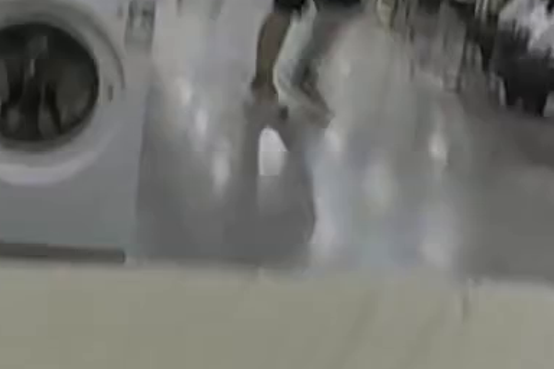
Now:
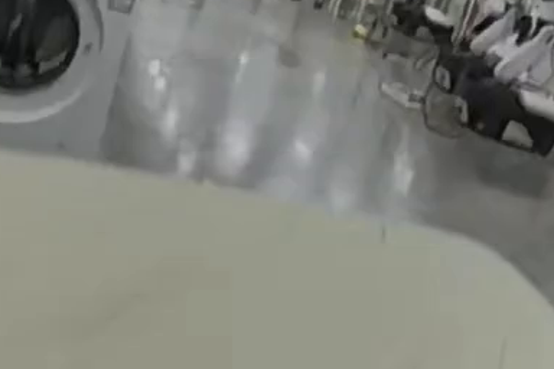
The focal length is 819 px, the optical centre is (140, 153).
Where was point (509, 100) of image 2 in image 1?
[546, 73]
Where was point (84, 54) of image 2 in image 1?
[106, 98]
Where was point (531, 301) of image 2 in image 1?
out of view
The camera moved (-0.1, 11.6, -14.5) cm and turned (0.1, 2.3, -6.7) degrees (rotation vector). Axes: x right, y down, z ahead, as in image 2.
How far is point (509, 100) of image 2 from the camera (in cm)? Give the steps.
In image 1: (546, 73)
Lens distortion: too large to triangulate
Estimated depth ~ 459.8 cm
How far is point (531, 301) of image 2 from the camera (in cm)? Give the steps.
In image 1: out of view, so can't triangulate
Estimated depth ~ 103.5 cm
